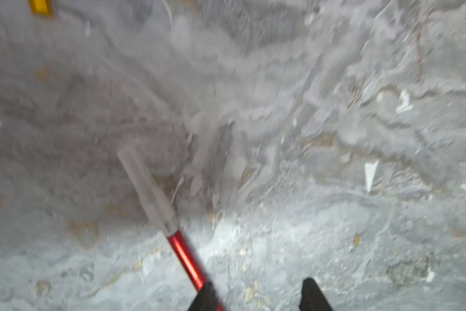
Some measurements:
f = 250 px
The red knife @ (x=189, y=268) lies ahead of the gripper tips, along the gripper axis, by 3.6 centimetres.
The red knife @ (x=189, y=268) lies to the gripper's left.
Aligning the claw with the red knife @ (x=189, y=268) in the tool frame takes 3.9 centimetres left and 3.2 centimetres down.
